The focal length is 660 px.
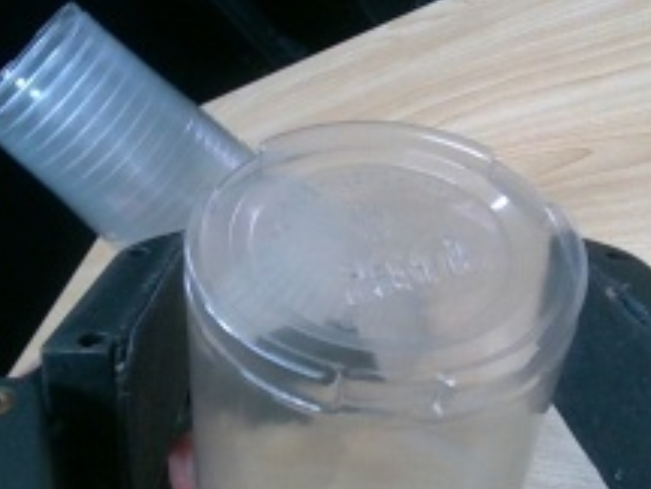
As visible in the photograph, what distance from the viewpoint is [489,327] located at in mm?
81

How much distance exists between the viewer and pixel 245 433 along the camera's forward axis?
0.275 ft

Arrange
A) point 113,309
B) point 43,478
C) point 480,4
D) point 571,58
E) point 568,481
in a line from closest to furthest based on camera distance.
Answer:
point 43,478
point 113,309
point 568,481
point 571,58
point 480,4

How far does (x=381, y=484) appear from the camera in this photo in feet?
0.273

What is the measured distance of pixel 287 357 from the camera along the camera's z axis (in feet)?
0.250

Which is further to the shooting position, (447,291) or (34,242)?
(34,242)

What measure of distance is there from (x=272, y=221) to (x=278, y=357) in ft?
0.076

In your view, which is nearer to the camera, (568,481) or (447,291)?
(447,291)

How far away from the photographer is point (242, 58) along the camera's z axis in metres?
1.632

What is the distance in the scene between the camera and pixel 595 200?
0.267 meters

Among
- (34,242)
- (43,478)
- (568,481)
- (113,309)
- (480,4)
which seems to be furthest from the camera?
(34,242)

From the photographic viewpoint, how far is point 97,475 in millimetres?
76

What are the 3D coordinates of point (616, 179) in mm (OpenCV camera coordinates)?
(116, -26, 266)

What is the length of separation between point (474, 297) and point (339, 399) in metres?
0.023

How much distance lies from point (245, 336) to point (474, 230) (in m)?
0.036

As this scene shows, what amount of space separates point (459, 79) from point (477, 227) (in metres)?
0.320

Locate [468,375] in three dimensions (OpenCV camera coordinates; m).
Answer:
(0.017, 0.015, 0.077)

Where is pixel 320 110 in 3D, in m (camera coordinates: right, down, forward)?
(-0.004, -0.101, 0.494)

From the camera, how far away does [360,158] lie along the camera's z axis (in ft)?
0.342

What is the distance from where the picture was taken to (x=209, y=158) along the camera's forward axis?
221mm

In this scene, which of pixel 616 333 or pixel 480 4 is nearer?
pixel 616 333

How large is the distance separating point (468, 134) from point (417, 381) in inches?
11.56

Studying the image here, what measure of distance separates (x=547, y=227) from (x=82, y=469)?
6.8 cm
